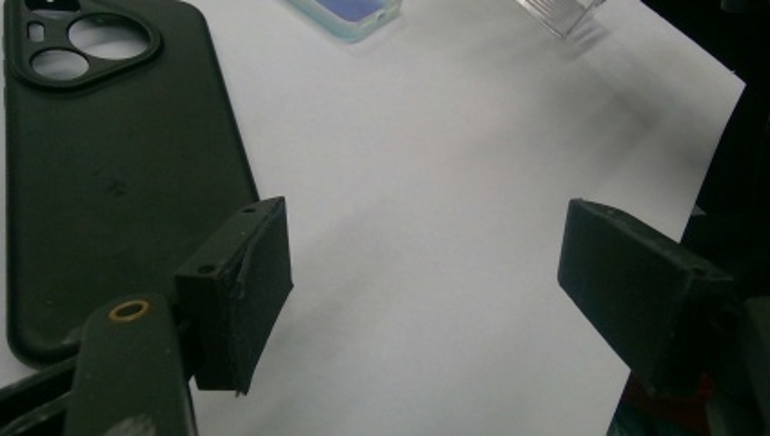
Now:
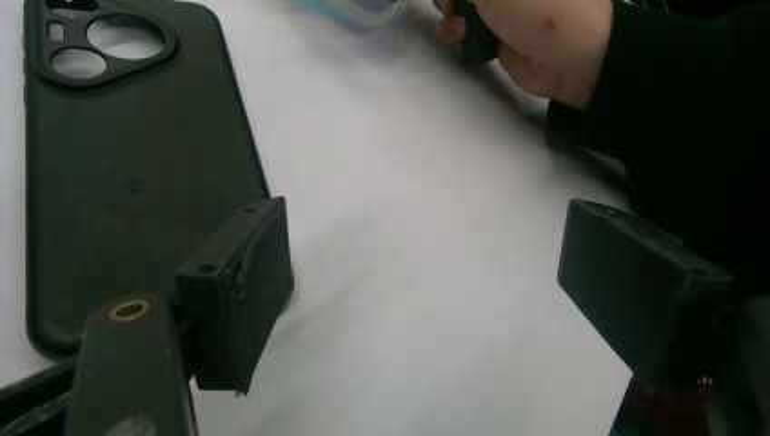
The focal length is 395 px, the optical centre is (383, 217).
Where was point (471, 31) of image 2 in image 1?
moved
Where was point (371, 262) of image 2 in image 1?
[363, 261]
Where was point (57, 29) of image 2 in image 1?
[37, 31]
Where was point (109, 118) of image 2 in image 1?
[92, 120]
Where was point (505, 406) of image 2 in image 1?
[502, 404]
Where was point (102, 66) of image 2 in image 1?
[84, 67]
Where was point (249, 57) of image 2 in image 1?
[237, 55]
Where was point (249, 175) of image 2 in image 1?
[237, 175]
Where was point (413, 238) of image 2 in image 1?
[406, 236]
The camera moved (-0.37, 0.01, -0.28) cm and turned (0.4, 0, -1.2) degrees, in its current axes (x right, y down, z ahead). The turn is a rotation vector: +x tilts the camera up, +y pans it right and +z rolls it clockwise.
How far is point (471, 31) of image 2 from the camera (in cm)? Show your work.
In image 1: it moved, so can't triangulate
Estimated depth: about 24.7 cm
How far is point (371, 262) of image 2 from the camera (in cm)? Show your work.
In image 1: (363, 261)
Lens distortion: small
With the camera's turn undone = (363, 261) rotated by (-0.4, 0, 1.2) degrees = (362, 263)
Parallax in x = 362 - 371 = -9 px, too small to triangulate
Estimated depth: about 17.1 cm
